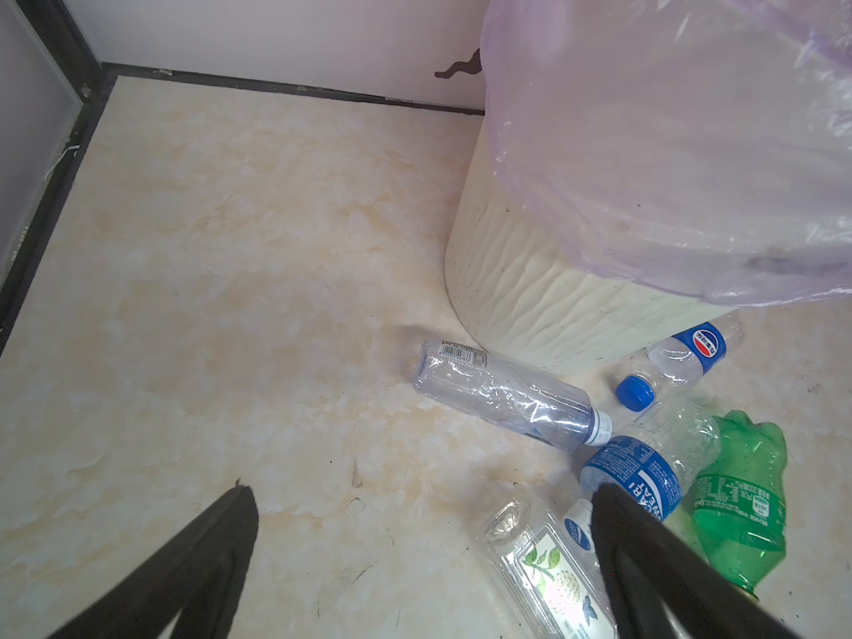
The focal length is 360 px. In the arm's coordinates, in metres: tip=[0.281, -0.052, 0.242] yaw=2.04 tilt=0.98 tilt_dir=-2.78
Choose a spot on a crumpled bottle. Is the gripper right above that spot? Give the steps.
Crumpled bottle: at (640, 470)
Going straight down, the gripper lands at: (374, 517)
Gap right in the picture ≈ 0.209 m
Gap up in the picture ≈ 0.028 m
Picture right, in the arm's axes = (cos(yaw), sin(yaw)) = (cos(2.04), sin(2.04)) = (-0.452, 0.892)
Picture up, in the arm's axes = (-sin(yaw), cos(yaw)) = (-0.892, -0.452)
Move = gap right × picture right + gap up × picture up = 0.209 × (-0.452, 0.892) + 0.028 × (-0.892, -0.452) = (-0.119, 0.174) m
Target = tip + move = (0.281, -0.052) + (-0.119, 0.174) = (0.162, 0.122) m
Distance to move = √((-0.119)² + 0.174²) = 0.211 m
Lined up (within 0.02 m)? 0.211 ≥ 0.02, so no
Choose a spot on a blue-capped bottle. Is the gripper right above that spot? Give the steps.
Blue-capped bottle: at (679, 360)
Going straight down, the gripper lands at: (374, 517)
Gap right in the picture ≈ 0.293 m
Gap up in the picture ≈ 0.125 m
Picture right, in the arm's axes = (cos(yaw), sin(yaw)) = (cos(2.04), sin(2.04)) = (-0.452, 0.892)
Picture up, in the arm's axes = (-sin(yaw), cos(yaw)) = (-0.892, -0.452)
Move = gap right × picture right + gap up × picture up = 0.293 × (-0.452, 0.892) + 0.125 × (-0.892, -0.452) = (-0.244, 0.205) m
Target = tip + move = (0.281, -0.052) + (-0.244, 0.205) = (0.037, 0.153) m
Distance to move = √((-0.244)² + 0.205²) = 0.319 m
Lined up (within 0.02 m)? 0.319 ≥ 0.02, so no
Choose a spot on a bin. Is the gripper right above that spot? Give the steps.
Bin: at (540, 287)
Going straight down, the gripper lands at: (374, 517)
Gap right in the picture ≈ 0.104 m
Gap up in the picture ≈ 0.131 m
Picture right, in the arm's axes = (cos(yaw), sin(yaw)) = (cos(2.04), sin(2.04)) = (-0.452, 0.892)
Picture up, in the arm's axes = (-sin(yaw), cos(yaw)) = (-0.892, -0.452)
Move = gap right × picture right + gap up × picture up = 0.104 × (-0.452, 0.892) + 0.131 × (-0.892, -0.452) = (-0.164, 0.034) m
Target = tip + move = (0.281, -0.052) + (-0.164, 0.034) = (0.117, -0.018) m
Distance to move = √((-0.164)² + 0.034²) = 0.167 m
Lined up (within 0.02 m)? 0.167 ≥ 0.02, so no
